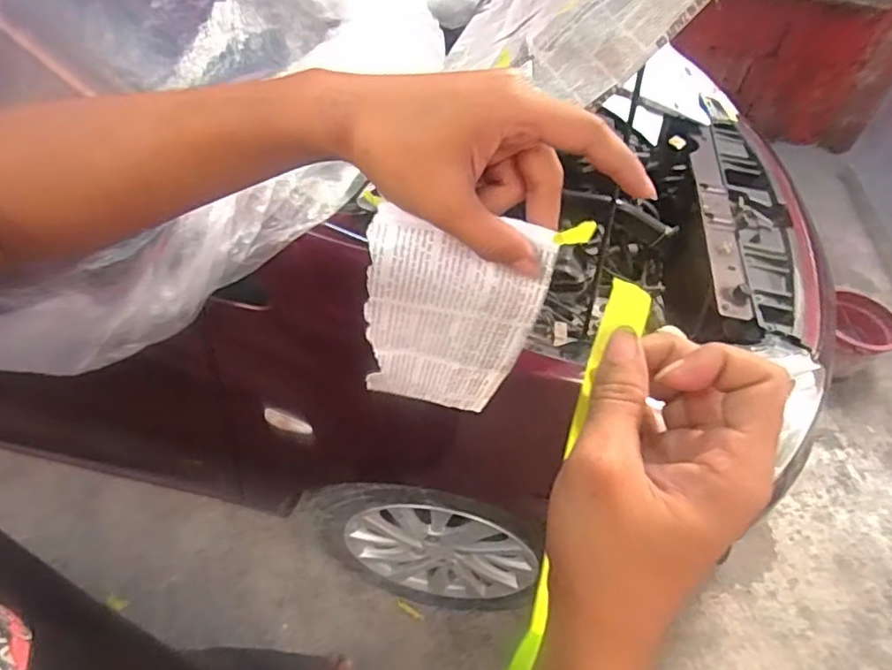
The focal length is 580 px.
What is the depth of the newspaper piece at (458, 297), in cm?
38.5
